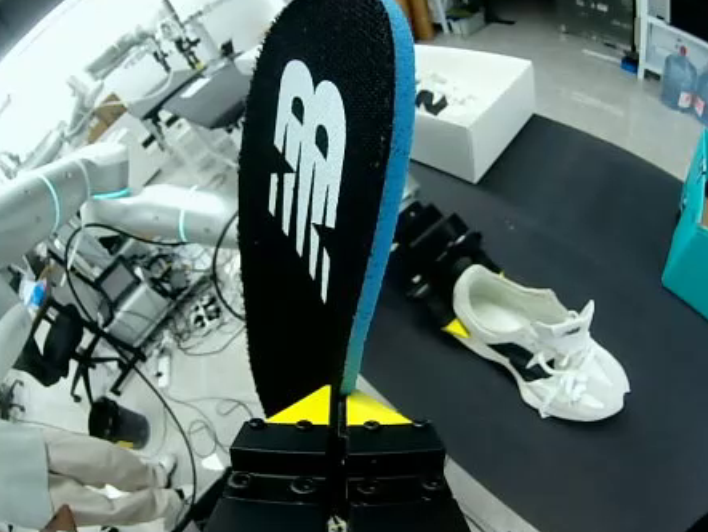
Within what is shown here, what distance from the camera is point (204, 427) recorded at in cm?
137.0

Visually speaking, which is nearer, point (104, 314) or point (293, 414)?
point (293, 414)

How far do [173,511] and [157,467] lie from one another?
0.901ft

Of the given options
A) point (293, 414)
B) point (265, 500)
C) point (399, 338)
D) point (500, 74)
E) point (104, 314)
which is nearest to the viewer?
point (265, 500)

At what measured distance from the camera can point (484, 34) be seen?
2.653 metres

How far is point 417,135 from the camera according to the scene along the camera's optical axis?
2.098 ft

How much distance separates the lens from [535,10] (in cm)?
275.5

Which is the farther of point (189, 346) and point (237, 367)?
point (189, 346)

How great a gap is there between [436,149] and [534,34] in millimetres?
3173

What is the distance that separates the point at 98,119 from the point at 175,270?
2.706 m

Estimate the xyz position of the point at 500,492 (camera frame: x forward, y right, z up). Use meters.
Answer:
(0.337, 0.193, -0.292)

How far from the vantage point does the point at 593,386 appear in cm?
32.2

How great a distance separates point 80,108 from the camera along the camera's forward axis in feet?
2.968

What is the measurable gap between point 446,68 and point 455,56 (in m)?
0.042

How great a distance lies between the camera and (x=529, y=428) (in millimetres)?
370

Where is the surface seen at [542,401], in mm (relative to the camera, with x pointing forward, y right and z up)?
(365, 244, -173)

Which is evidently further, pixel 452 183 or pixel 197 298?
pixel 197 298

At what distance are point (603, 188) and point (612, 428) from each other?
438 millimetres

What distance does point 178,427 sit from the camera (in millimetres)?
1380

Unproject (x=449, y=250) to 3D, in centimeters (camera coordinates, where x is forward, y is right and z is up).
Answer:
(41.8, 12.0, 1.9)

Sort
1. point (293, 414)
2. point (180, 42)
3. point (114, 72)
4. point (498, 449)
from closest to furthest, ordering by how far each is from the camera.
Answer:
point (293, 414) → point (498, 449) → point (180, 42) → point (114, 72)

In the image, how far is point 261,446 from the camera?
75 millimetres

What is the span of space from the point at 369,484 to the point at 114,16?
4.269 metres
